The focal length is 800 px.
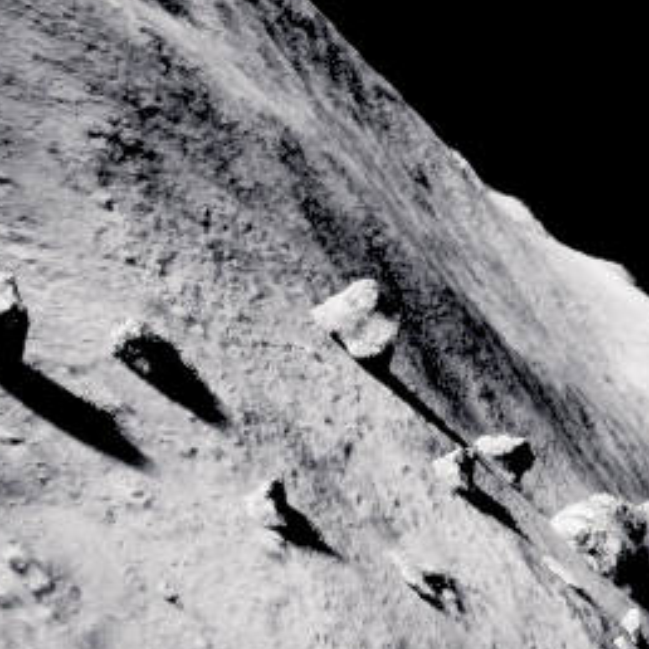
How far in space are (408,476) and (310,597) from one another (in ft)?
65.3

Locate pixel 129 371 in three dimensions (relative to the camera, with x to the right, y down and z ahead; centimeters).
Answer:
(-697, 167, 2778)

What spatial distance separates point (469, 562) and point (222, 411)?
13.5 m

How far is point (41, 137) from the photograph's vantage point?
4289 centimetres

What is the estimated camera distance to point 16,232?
3315cm

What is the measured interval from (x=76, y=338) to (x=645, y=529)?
52.5 m

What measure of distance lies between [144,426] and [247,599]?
24.7 feet

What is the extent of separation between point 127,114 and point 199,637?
47839mm

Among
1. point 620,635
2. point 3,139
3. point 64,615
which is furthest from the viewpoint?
point 620,635

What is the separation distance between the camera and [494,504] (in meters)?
50.4

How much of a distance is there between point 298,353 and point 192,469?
22.8 metres

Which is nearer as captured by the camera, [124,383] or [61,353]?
[61,353]

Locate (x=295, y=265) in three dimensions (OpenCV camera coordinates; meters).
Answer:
(-2.62, -4.55, 64.71)

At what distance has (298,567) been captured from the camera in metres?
23.4

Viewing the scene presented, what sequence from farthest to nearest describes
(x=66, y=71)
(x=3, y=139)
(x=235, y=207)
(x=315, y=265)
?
1. (x=315, y=265)
2. (x=235, y=207)
3. (x=66, y=71)
4. (x=3, y=139)

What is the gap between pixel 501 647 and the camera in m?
29.6

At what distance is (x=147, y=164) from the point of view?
53268mm

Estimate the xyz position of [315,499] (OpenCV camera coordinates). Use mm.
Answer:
(-445, 6601, 30073)

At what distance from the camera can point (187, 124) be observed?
6751 centimetres

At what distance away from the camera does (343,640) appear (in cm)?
2110

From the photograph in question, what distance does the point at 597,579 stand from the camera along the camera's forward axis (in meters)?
55.9

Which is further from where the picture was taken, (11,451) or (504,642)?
(504,642)
